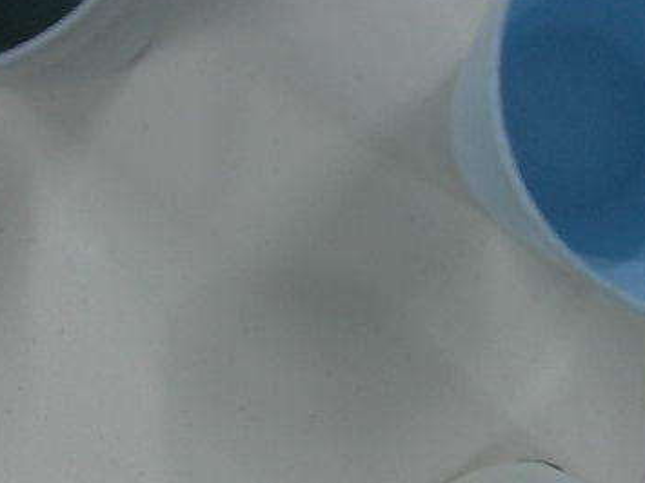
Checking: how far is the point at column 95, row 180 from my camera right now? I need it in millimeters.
202

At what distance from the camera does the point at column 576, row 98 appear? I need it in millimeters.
202

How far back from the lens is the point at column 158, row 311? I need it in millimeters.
204

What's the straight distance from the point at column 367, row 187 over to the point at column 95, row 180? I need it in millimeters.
65

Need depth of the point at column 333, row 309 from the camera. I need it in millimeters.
206

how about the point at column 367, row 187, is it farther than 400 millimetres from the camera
No.

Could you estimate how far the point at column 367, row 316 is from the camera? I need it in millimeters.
206

